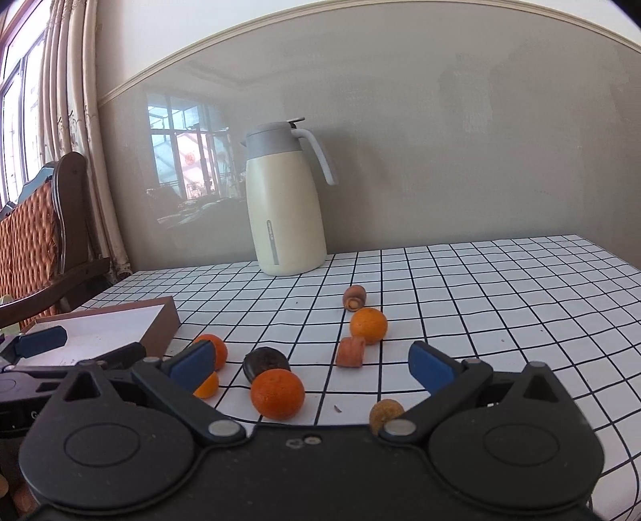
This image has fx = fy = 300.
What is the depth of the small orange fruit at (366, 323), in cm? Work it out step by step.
Physical span ~ 3.8 cm
Endpoints: (352, 316), (385, 334)
Apparent span = sqrt((385 - 352)**2 + (334 - 316)**2) = 38 px
Distance from the camera = focal length * physical span / apparent span = 300 * 3.8 / 38 = 30.0 cm
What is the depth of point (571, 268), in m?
0.351
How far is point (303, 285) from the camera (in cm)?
48.3
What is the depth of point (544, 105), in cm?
42.4
